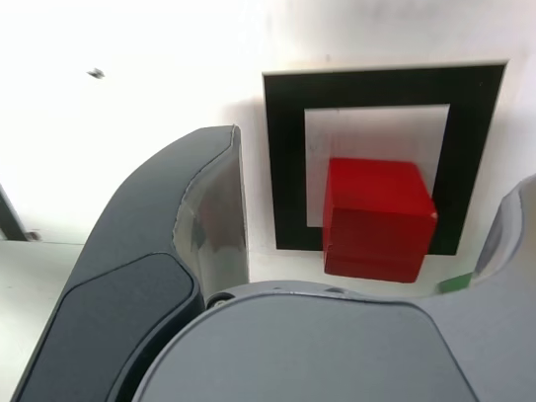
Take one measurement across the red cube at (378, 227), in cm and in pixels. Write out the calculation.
Actual size ≈ 5.4 cm
Opposite edges: (373, 278), (385, 160)
Apparent size = √((385 - 373)² + (278 - 160)²) = 119 px
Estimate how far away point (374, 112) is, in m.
0.17
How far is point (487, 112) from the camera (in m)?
0.16
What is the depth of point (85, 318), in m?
0.07
